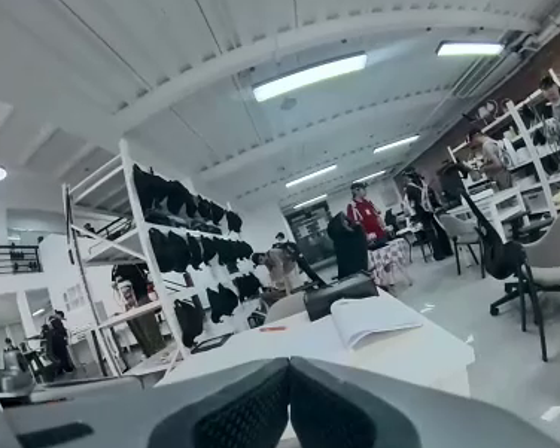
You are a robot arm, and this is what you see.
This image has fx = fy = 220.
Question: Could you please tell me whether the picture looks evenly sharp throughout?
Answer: No, the picture is somewhat soft, and the people and shelves in the background lack fine detail.

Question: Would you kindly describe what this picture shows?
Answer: It is a tilted wide-angle view of a busy indoor workspace with several people, a rack holding rows of dark items, chairs, and a white table with open pages on it, with gripper fingers at the bottom edge.

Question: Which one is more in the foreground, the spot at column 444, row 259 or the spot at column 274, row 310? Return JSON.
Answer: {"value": "spot at column 274, row 310"}

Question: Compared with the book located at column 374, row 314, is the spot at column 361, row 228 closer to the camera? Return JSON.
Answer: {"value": false}

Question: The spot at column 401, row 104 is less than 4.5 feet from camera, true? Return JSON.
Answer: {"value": false}

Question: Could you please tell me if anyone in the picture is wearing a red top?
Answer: Yes, one person is.

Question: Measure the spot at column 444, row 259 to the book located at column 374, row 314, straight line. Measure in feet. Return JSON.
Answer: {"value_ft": 11.2}

